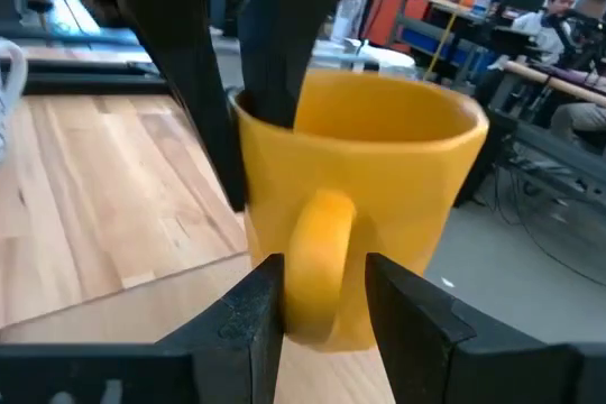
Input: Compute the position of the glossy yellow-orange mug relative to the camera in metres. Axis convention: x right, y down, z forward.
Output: (0.017, -0.008, 0.101)
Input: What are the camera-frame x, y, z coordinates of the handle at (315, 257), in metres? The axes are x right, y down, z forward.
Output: (0.005, 0.014, 0.091)
